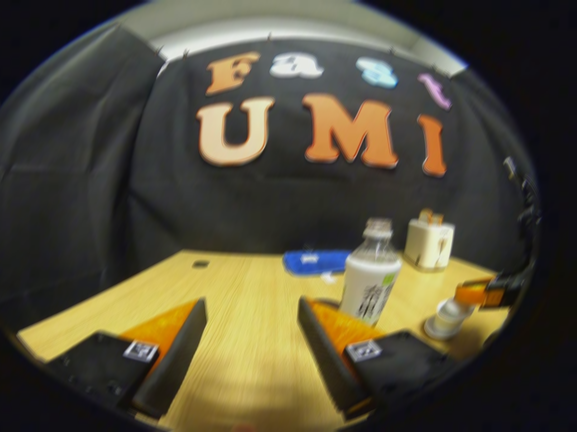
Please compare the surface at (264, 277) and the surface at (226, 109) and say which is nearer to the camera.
surface at (264, 277)
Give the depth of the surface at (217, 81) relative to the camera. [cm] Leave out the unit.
64.0
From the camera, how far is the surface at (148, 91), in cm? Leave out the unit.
60.8
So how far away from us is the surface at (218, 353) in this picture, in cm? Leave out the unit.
17.9
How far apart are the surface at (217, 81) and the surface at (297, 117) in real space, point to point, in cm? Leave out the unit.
44.6
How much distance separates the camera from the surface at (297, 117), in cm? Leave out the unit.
65.1
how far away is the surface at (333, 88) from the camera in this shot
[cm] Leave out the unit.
64.5
